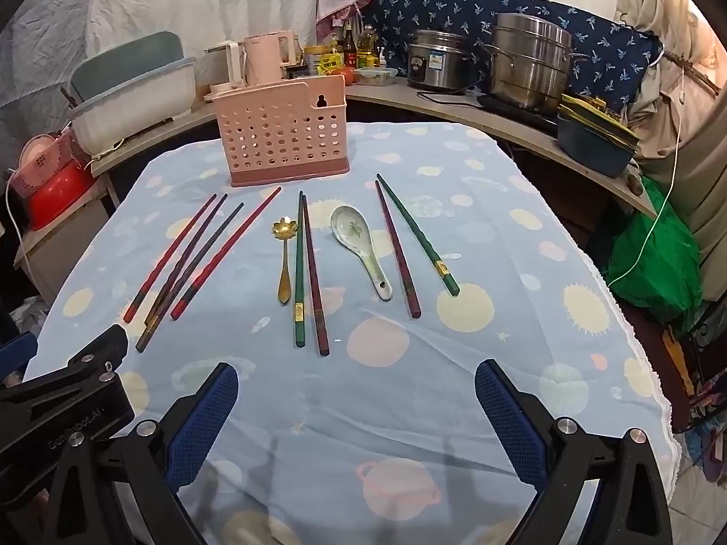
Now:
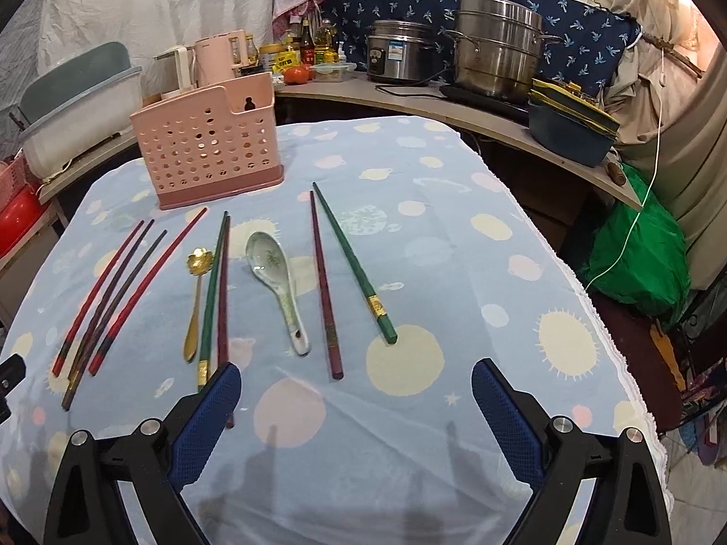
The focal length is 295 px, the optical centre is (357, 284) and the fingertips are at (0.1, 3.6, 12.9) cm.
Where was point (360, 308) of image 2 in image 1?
[429, 269]
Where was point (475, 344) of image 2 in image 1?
[517, 300]
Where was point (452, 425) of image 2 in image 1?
[504, 355]
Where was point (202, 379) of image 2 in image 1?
[298, 317]
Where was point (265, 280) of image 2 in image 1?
[348, 245]
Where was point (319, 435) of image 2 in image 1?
[405, 358]
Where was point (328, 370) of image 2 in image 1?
[408, 311]
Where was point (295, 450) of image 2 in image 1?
[385, 369]
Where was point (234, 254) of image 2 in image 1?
[315, 225]
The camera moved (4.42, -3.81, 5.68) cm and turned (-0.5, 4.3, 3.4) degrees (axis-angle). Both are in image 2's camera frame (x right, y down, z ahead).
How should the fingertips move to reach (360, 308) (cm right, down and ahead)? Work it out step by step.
Match in image 1: (429, 269)
Lens distortion: small
Without the rotation = (429, 269) rotated by (0.5, -4.3, -3.4) degrees = (405, 263)
Disparity in x = 405 - 360 = 45 px
Pixels from centre = 405 - 357 = 48 px
Depth = (focal length * move right - pixels from centre * move ahead) / disparity = (295 * 4.42 - 48 * 5.68) / 45 = (1303.9 - 272.64) / 45 = 1031.26 / 45 = 22.9 cm
Right of the camera = (x - centre x) * depth / focal length = (360 - 357) * 22.9 / 295 = 0.2 cm
Down from the camera = (y - centre y) * depth / focal length = (308 - 284) * 22.9 / 295 = 1.9 cm
Offset = (right, down, depth) - fingertips = (0.2, 1.9, 22.9) - (0.1, 3.6, 12.9) = (0.1, -1.7, 10.0) cm
Between the fingers? no
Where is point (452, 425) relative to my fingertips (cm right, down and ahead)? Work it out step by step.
Match in image 1: (504, 355)
Lens distortion: too large to triangulate
Estimated depth ≈ 15.5 cm
Right of the camera ≈ 5.7 cm
Down from the camera ≈ 8.5 cm
Offset = (right, down, depth) - fingertips = (5.7, 8.5, 15.5) - (0.1, 3.6, 12.9) = (5.6, 4.9, 2.6) cm
Between the fingers? no
